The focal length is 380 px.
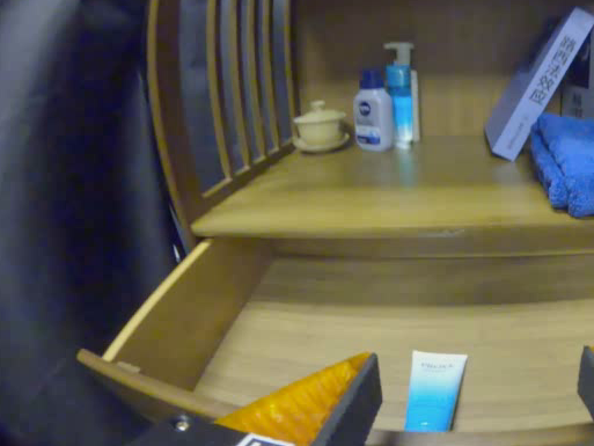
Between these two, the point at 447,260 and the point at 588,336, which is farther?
the point at 447,260

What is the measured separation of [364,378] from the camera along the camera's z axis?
12.5 centimetres

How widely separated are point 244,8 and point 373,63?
9.80 inches

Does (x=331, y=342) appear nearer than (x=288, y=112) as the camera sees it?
Yes

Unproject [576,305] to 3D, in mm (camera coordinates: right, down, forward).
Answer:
(272, 103, 299)

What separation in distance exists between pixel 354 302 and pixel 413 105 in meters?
0.353

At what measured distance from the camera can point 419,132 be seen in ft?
1.980

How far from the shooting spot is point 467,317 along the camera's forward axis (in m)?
0.340

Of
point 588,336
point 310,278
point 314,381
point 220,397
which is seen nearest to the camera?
point 314,381

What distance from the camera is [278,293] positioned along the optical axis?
462 millimetres

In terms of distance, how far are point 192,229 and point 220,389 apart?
0.185 m

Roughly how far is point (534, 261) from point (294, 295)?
294mm

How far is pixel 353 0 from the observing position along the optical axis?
0.540 m

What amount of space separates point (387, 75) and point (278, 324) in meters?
0.410

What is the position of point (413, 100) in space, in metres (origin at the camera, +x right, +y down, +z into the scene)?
(0.168, -0.219, 0.541)

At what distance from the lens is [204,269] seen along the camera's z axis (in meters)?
0.396

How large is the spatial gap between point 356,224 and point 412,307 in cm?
12.9

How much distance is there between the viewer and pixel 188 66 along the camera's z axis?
2.292 ft

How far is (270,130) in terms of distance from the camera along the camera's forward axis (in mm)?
578

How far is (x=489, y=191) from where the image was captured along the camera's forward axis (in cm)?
34.5

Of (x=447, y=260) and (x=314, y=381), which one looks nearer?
(x=314, y=381)

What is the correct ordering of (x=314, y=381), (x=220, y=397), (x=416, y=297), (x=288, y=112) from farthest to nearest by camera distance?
(x=288, y=112) > (x=416, y=297) > (x=220, y=397) > (x=314, y=381)

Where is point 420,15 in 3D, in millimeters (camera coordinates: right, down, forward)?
(160, -387, 511)
